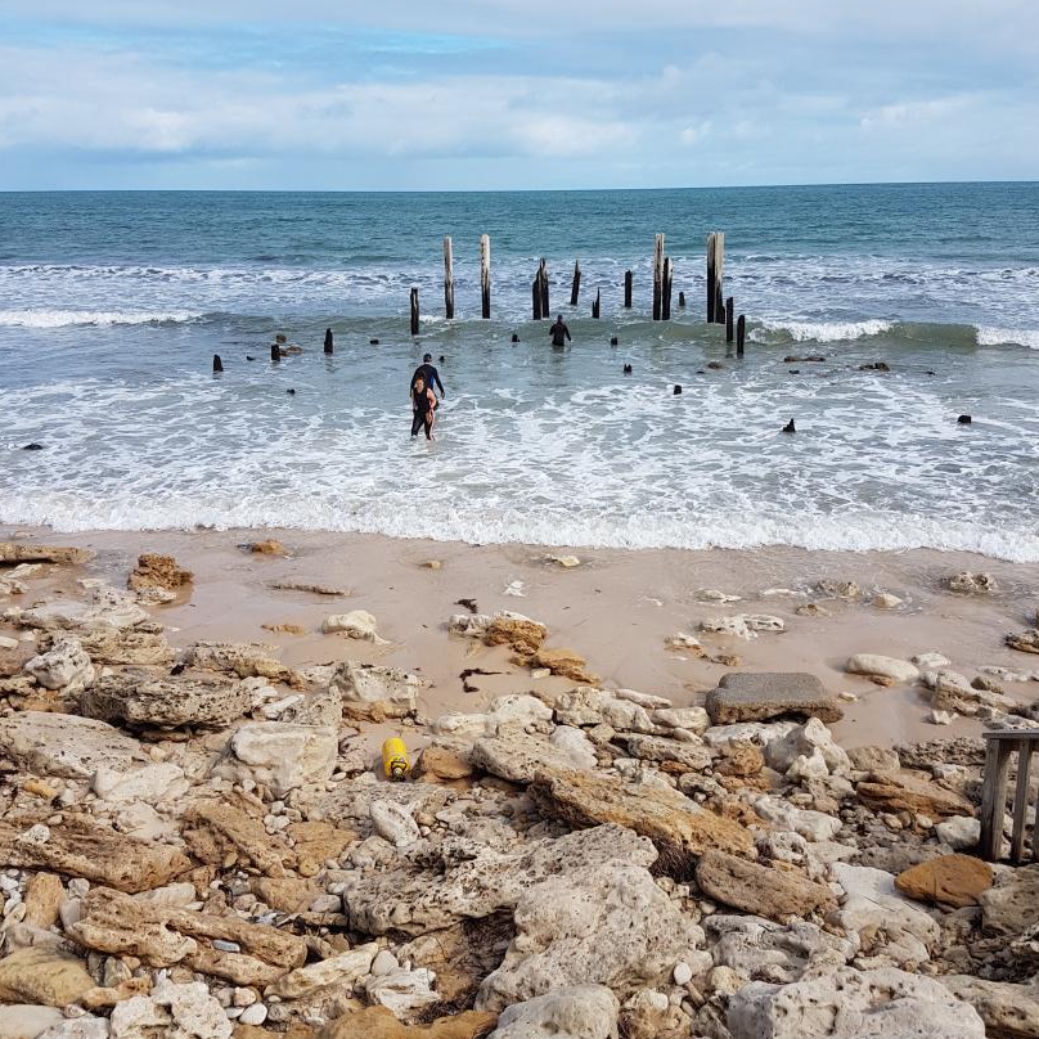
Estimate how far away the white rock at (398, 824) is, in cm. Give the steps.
Edge pixels: (369, 806), (418, 842)
Actual size ≈ 35.1 cm
Size in the image = √((418 − 369)² + (842 − 806)²) = 61 px
Focal length ≈ 990 px
Depth = focal length × actual size ÷ size in the image = 990 × 35.1 ÷ 61 = 569.7 cm
